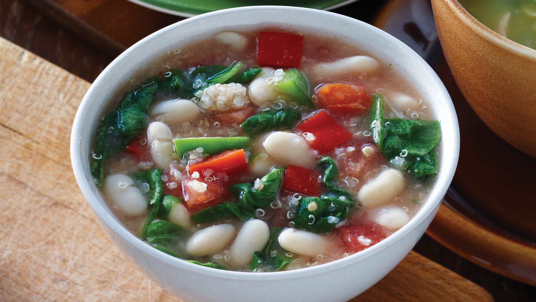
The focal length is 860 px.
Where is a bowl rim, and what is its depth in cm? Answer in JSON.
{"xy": [308, 271], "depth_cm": 21.0}
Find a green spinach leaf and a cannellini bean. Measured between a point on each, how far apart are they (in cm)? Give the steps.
Green spinach leaf: pixel (269, 121), depth ≈ 25.4 cm
Cannellini bean: pixel (346, 66), depth ≈ 26.2 cm
Difference across the image ≈ 2.9 cm
Depth difference = 26.2 − 25.4 = 0.8 cm
Total distance = √(difference across the image² + depth difference²) = √(2.9² + 0.8²) = 3.0 cm
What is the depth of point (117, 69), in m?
0.249
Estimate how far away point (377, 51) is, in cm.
26.4
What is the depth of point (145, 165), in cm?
24.4
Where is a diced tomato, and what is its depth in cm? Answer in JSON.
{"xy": [221, 163], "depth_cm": 24.2}
